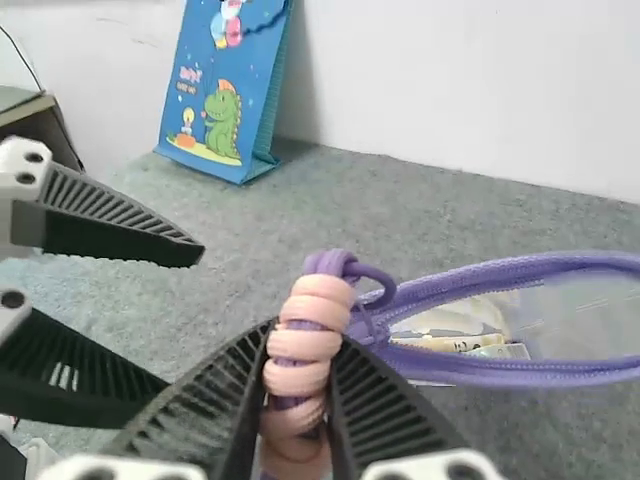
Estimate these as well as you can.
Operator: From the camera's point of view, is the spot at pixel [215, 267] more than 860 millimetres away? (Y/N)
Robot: N
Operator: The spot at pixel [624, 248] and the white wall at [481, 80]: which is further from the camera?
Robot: That would be the white wall at [481, 80].
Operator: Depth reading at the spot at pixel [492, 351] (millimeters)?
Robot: About 331 millimetres from the camera.
